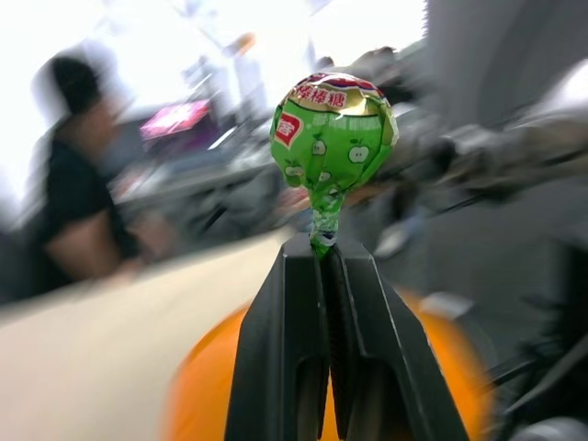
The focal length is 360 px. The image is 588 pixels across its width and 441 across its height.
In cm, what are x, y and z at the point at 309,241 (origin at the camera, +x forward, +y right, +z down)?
(9.0, 0.4, 0.5)

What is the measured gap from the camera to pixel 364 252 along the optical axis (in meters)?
0.085

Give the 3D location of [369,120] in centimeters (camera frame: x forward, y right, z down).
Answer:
(8.1, 1.7, -2.3)

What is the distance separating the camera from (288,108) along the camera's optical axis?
85 millimetres

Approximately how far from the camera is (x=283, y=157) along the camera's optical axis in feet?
0.285

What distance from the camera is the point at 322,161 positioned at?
0.082 metres

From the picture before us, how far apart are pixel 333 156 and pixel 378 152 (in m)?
0.011

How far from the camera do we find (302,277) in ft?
0.241

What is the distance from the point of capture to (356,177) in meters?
0.083

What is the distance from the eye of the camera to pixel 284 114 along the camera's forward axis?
8.6 centimetres

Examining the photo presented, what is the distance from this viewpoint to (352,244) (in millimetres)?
88

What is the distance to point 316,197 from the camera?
0.085m

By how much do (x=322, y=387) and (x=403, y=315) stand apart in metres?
0.020

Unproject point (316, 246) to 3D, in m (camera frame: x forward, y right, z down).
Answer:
(0.087, 0.005, 0.006)

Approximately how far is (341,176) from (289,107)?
20 mm

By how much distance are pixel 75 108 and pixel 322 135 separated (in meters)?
1.072
